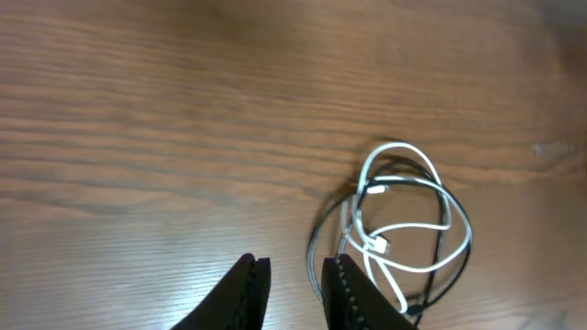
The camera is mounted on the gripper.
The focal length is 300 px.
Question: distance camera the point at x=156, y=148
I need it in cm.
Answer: around 23.3 centimeters

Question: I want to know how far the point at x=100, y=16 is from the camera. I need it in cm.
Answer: around 21.7 centimeters

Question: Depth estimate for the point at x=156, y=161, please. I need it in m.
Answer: around 0.234 meters

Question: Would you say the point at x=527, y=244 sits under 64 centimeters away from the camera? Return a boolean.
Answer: true

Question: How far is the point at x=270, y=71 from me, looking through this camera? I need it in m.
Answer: around 0.259 meters

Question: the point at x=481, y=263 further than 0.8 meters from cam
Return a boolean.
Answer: false

